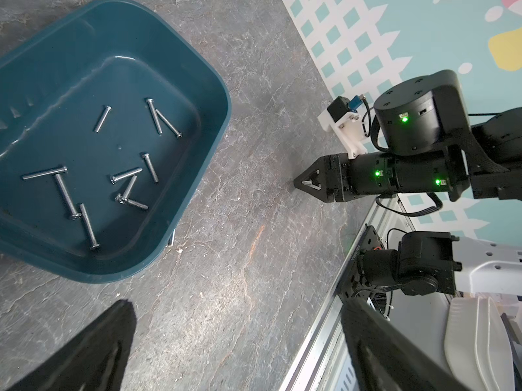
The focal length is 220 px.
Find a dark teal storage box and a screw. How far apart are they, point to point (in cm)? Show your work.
Dark teal storage box: pixel (11, 125), depth ≈ 18.8 cm
Screw: pixel (83, 209), depth ≈ 20.8 cm
Gap in the image plane ≈ 8.5 cm
Depth gap = 20.8 − 18.8 = 2.0 cm
Total distance = √(gap in the image plane² + depth gap²) = √(8.5² + 2.0²) = 8.7 cm
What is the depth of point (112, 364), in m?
0.08
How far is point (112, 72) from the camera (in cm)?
25.6
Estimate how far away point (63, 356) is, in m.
0.06
